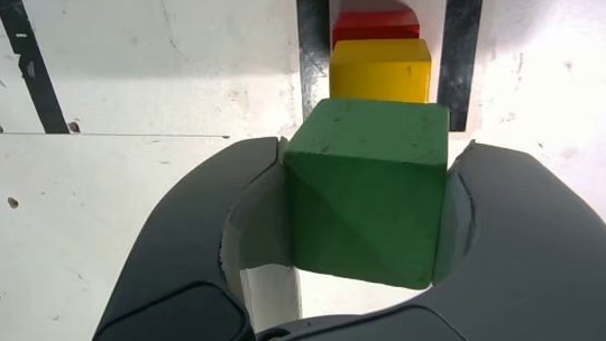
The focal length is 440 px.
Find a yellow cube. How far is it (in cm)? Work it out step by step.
Pixel: (389, 71)
Edge pixels: (330, 71), (430, 71)
Apparent size = 430 - 330 = 100 px
True size ~ 3.9 cm
Depth = focal length * true size / apparent size = 440 * 3.9 / 100 = 17.2 cm
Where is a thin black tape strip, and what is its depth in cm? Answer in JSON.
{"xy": [45, 102], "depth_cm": 30.3}
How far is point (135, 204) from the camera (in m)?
0.336
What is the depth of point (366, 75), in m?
0.174
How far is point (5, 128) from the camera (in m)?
0.320
